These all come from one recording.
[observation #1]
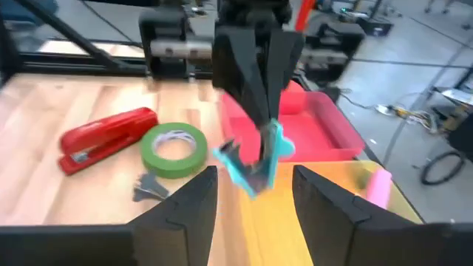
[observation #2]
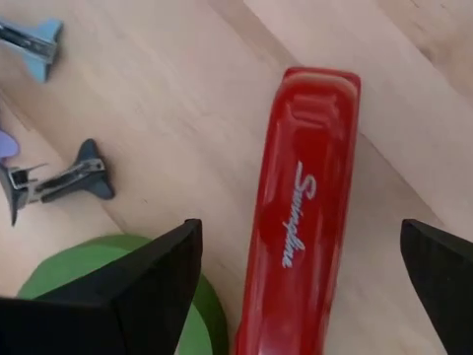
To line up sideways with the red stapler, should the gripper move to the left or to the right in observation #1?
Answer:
left
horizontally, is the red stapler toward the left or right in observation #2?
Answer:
right
